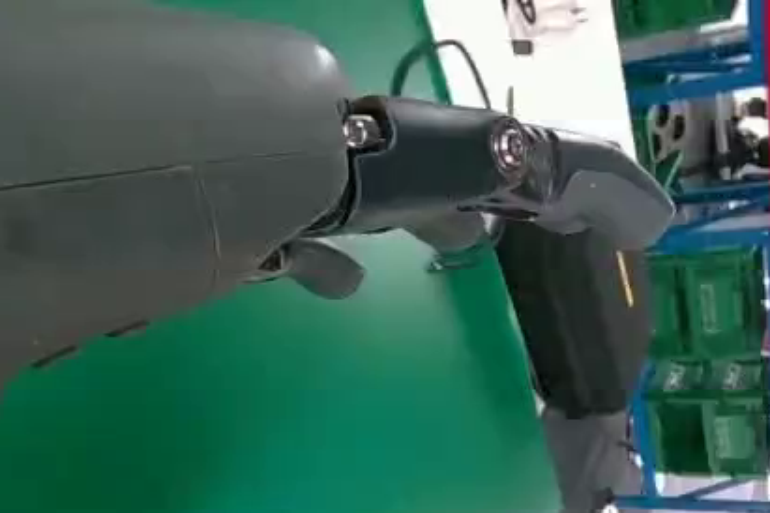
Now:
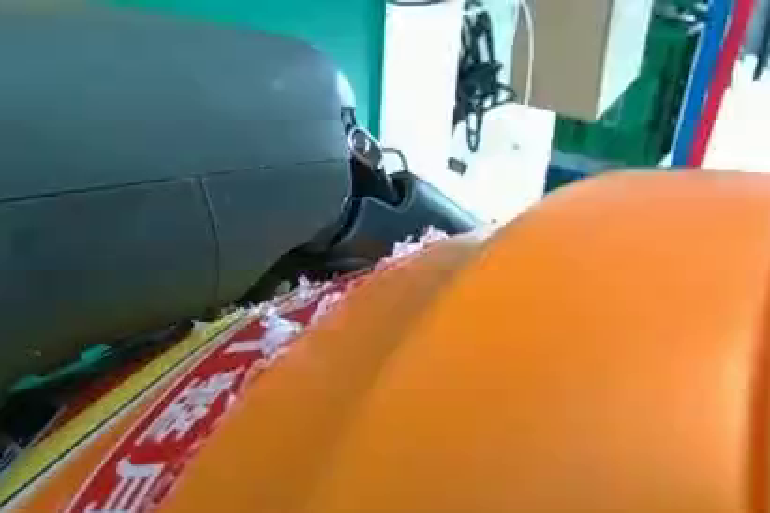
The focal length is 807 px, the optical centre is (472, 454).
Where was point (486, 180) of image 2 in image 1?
[555, 56]
